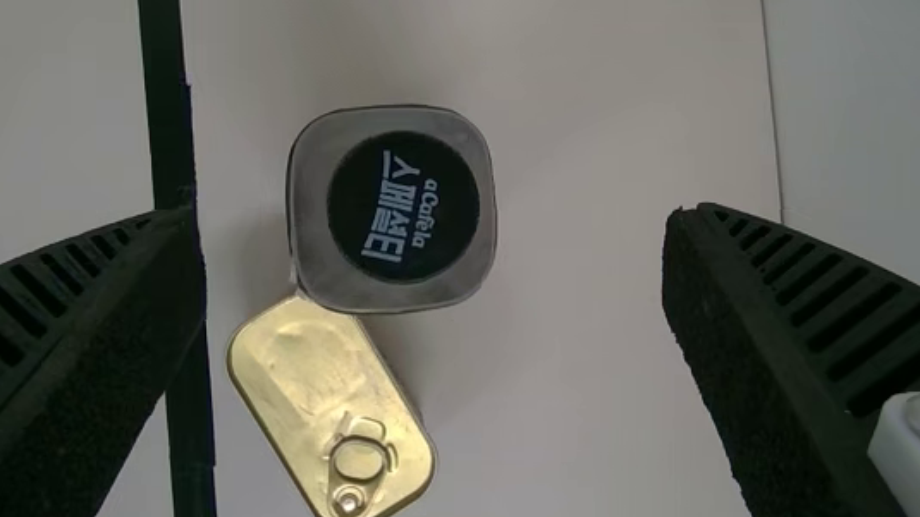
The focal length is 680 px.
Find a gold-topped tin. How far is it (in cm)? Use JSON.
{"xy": [329, 413], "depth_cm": 27.6}
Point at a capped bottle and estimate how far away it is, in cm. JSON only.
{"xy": [391, 210], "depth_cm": 16.8}
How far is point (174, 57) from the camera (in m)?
0.316
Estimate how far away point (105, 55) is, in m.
0.311
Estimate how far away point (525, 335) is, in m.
0.340
